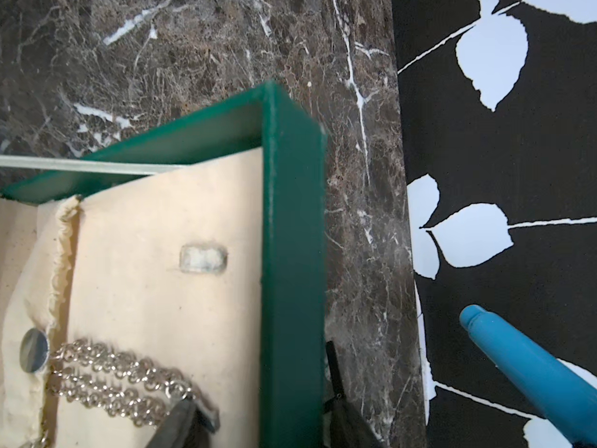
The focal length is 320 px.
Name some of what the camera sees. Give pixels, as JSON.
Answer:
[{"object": "box", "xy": [290, 284]}]

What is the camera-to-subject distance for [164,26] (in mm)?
267

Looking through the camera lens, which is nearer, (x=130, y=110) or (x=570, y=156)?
(x=130, y=110)

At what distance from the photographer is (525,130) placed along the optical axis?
38.0 cm

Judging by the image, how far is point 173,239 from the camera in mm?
100

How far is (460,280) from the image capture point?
42.4 cm

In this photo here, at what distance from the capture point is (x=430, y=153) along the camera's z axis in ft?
1.496

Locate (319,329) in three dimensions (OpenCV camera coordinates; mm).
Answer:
(5, 26, 86)

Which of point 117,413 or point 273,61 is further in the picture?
point 273,61

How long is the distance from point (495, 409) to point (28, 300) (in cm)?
46.8

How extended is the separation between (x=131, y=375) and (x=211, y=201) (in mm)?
60

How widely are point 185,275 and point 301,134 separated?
0.172ft

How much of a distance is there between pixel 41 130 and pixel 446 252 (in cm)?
44.2

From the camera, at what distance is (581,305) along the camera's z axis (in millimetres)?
344

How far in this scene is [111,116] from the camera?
23.3cm

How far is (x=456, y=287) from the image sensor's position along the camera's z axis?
0.428 metres

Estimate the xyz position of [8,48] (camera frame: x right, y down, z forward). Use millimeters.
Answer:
(-194, -110, 195)

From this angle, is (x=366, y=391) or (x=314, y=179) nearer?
(x=314, y=179)
